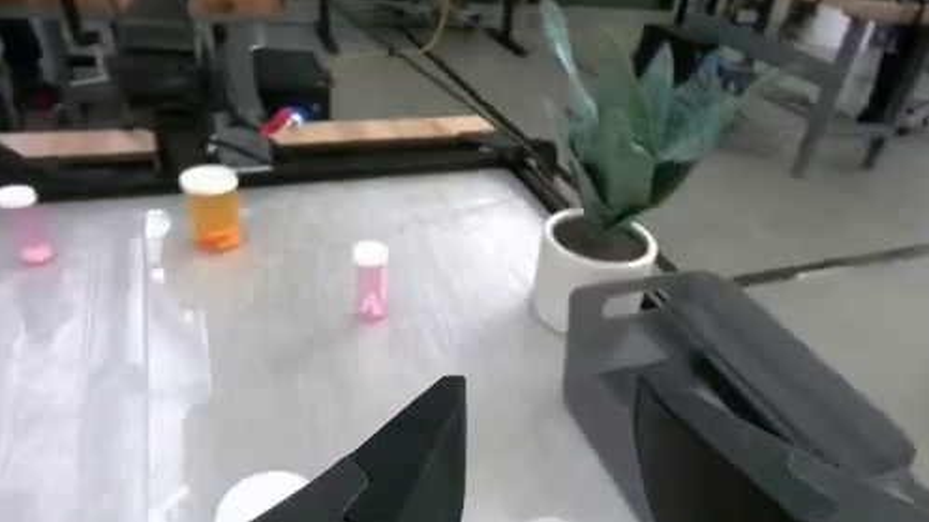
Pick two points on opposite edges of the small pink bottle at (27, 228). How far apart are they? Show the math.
Actual span ≈ 6.4 cm
Opposite edges: (8, 186), (44, 262)
Span in pixels = √((44 − 8)² + (262 − 186)²) = 84 px
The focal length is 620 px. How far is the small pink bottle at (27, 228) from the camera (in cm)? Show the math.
Depth = focal length × actual span / span in pixels = 620 × 6.4 / 84 = 47.2 cm
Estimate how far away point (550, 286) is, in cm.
50.1
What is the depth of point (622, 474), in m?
0.39
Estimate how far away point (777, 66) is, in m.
3.22
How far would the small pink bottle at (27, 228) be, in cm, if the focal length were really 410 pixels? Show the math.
Depth = focal length × actual span / span in pixels = 410 × 6.4 / 84 = 31.2 cm
